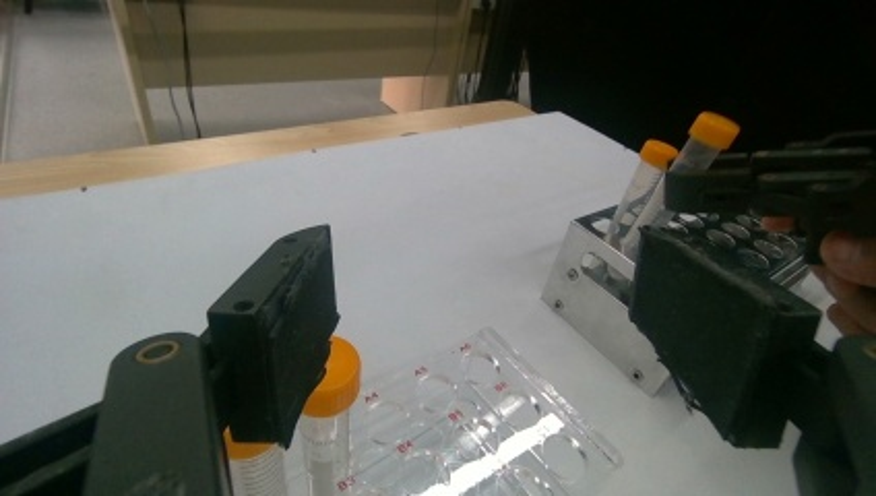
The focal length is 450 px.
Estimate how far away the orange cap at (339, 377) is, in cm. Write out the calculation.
Actual size ≈ 2.0 cm
Endpoints: (324, 415), (352, 346)
Size in the image = √((352 - 324)² + (415 - 346)²) = 74 px
Depth = focal length × actual size / size in the image = 450 × 2.0 / 74 = 12.2 cm
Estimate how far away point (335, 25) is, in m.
1.507
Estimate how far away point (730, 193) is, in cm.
22.6
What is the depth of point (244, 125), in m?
1.929
